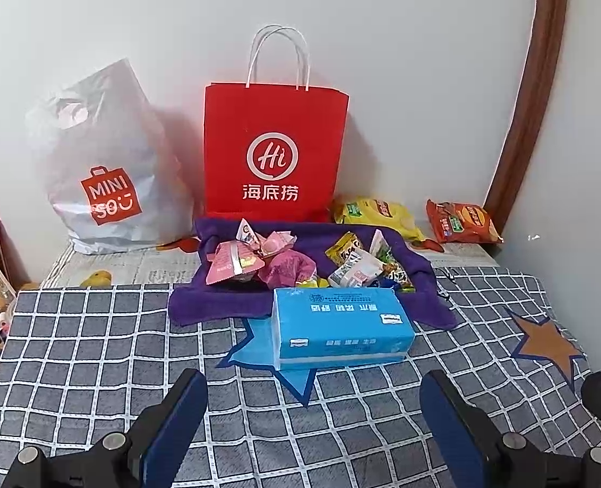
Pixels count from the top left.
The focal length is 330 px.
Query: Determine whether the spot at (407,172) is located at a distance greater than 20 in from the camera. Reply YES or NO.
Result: YES
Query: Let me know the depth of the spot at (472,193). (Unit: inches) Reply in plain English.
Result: Somewhere near 30.3 in.
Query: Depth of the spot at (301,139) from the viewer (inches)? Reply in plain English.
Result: Estimated at 20.9 in.
